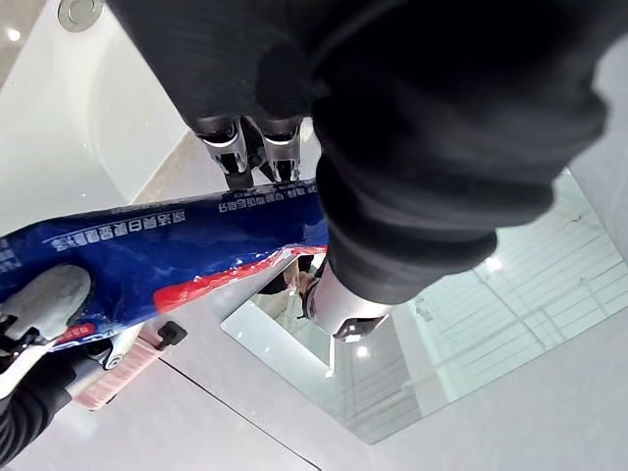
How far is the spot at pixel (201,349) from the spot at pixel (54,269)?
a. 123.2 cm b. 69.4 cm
b
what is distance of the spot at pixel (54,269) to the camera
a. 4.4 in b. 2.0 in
a
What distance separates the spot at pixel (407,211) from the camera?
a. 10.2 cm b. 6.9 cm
b
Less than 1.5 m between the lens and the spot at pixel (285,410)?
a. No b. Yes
b
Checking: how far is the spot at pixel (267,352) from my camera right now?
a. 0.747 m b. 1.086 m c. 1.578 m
a
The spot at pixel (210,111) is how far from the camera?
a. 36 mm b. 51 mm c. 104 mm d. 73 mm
c
